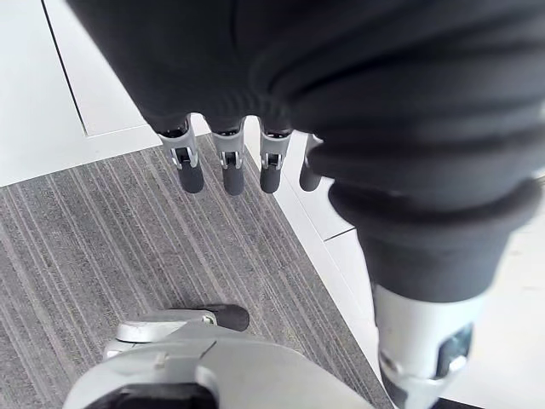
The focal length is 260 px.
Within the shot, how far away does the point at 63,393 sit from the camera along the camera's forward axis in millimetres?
449

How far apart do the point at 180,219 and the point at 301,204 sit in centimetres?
31.5

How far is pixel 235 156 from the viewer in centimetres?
17.2

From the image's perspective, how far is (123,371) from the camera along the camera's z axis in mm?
123

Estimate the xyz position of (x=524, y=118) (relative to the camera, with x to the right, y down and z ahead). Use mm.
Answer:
(43, -16, 45)

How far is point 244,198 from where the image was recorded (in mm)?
727

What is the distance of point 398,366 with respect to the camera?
9.8 centimetres

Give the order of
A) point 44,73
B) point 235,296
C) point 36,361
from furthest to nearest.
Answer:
point 235,296 > point 36,361 > point 44,73

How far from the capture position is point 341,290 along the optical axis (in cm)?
70.6

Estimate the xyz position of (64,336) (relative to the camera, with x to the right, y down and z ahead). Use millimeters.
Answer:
(-400, 236, 475)

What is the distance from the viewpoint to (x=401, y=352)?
83 mm

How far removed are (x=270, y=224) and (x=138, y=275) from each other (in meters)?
0.346

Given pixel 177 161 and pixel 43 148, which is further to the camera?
pixel 43 148

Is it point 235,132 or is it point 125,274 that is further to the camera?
point 125,274

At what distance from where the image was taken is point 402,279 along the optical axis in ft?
0.220

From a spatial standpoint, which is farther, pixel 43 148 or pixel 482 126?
pixel 43 148

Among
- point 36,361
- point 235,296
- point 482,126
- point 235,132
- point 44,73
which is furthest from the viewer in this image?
point 235,296

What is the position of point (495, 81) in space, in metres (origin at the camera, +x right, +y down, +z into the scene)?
(0.034, -0.020, 0.040)

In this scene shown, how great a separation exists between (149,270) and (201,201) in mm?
205

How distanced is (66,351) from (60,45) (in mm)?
503

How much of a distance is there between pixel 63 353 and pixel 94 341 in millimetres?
50

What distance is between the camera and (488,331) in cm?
43.5

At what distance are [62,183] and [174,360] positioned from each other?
61.2 centimetres
